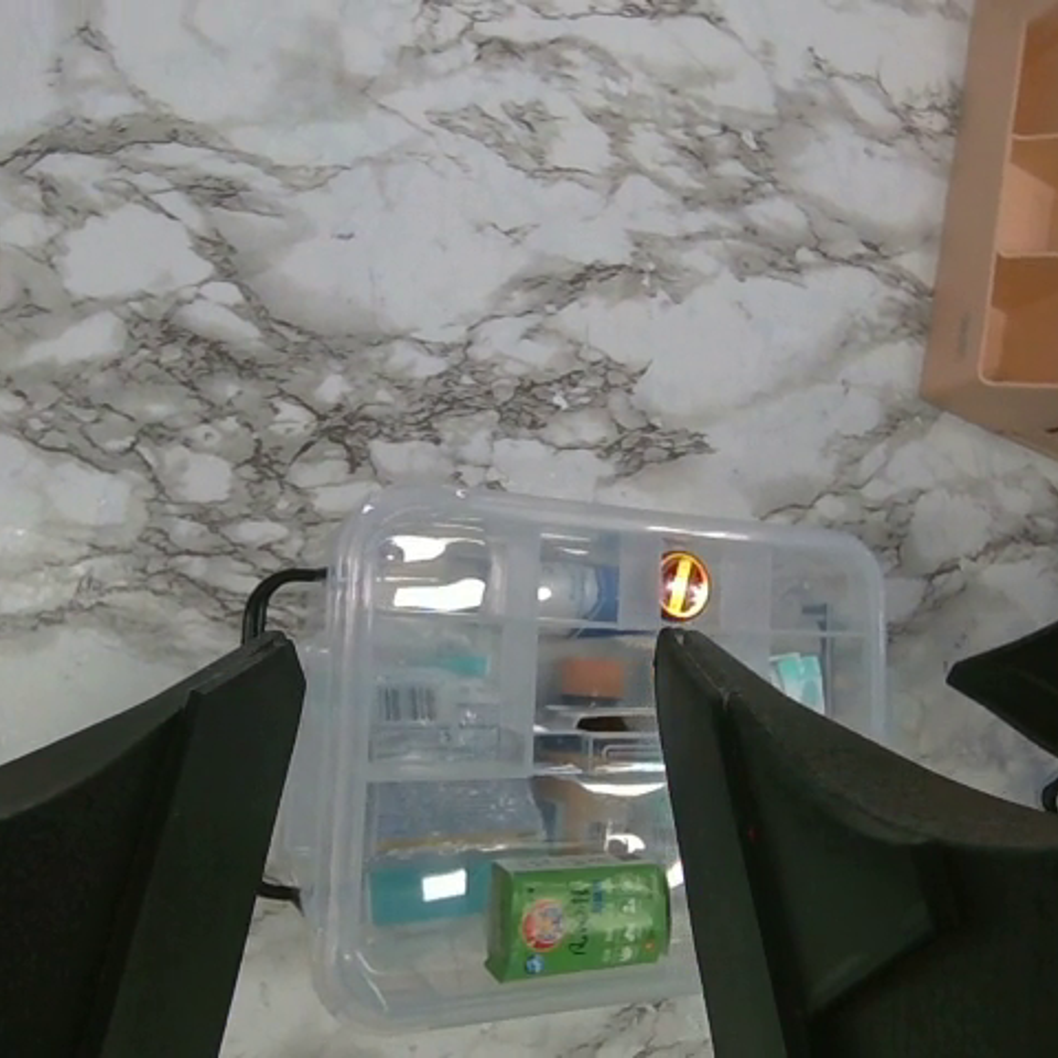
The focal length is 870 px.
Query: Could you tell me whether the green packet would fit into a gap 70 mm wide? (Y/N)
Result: Y
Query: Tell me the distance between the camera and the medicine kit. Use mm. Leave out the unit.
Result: 273
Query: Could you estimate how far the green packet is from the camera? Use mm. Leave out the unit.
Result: 272
